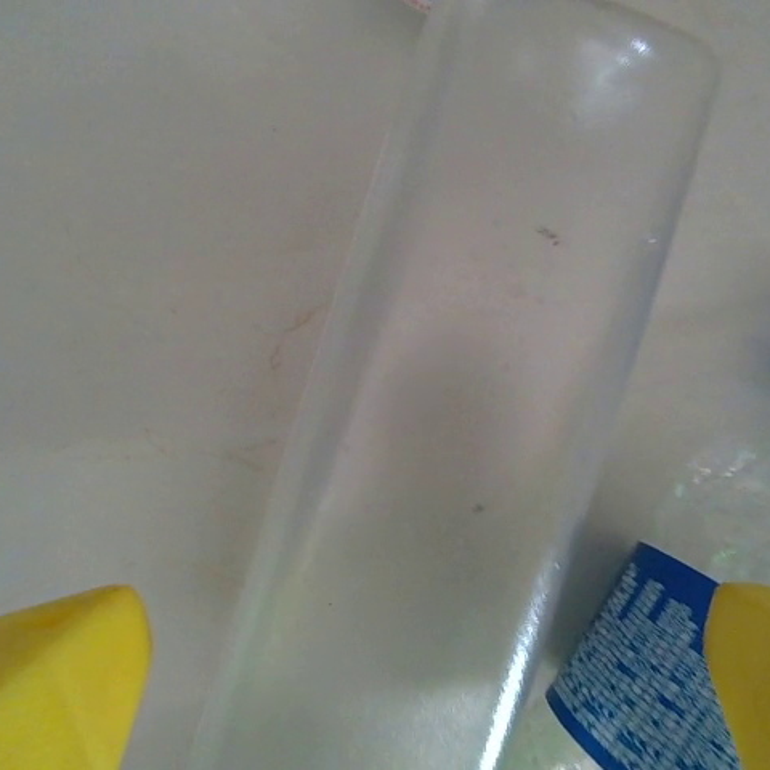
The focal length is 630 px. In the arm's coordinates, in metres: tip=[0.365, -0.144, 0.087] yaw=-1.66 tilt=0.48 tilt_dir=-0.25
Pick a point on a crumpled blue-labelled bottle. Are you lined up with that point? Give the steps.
Crumpled blue-labelled bottle: pixel (769, 531)
Where the gripper would land: (403, 529)
Gap right in the image ≈ 0.088 m
Gap up in the image ≈ 0.000 m
Image right, in the arm's axes = (cos(yaw), sin(yaw)) = (cos(-1.66), sin(-1.66)) = (-0.089, -0.996)
Image up, in the arm's axes = (-sin(yaw), cos(yaw)) = (0.996, -0.089)
Move = gap right · image right + gap up · image up = 0.088 · (-0.089, -0.996) + 0.000 · (0.996, -0.089) = (-0.008, -0.088) m
Goal = tip + move = (0.365, -0.144) + (-0.008, -0.088) = (0.357, -0.232) m
Length of the move = √((-0.008)² + (-0.088)²) = 0.088 m
Lined up (within 0.02 m)? 0.088 ≥ 0.02, so no
